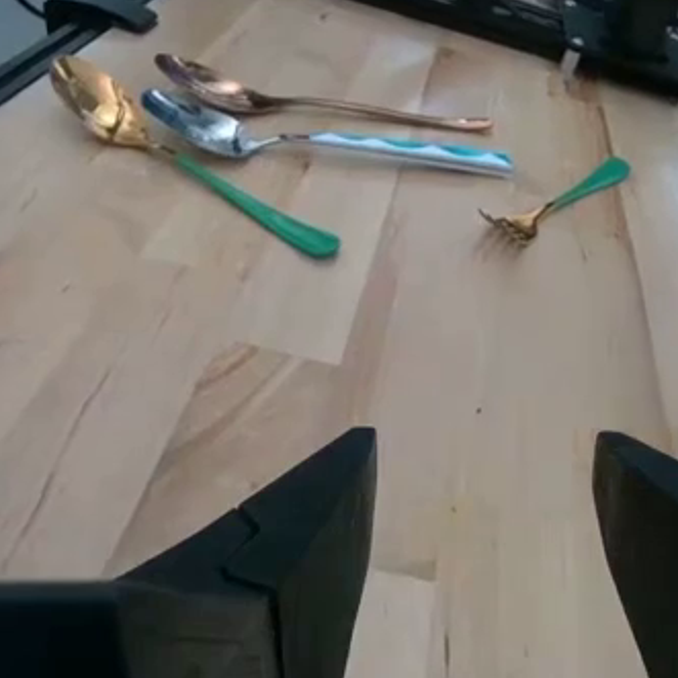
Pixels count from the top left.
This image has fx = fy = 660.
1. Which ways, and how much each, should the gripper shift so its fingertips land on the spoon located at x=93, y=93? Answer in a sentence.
My fingers reach the spoon located at x=93, y=93 once I move 163 mm left, 55 mm up and 218 mm forward.
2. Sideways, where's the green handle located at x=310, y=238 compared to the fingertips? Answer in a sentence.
To line the gripper up with the green handle located at x=310, y=238, it needs to move 63 mm left.
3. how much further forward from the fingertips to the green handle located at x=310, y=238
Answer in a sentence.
In the gripper's forward direction, the gap from the tips to the green handle located at x=310, y=238 measures 181 mm.
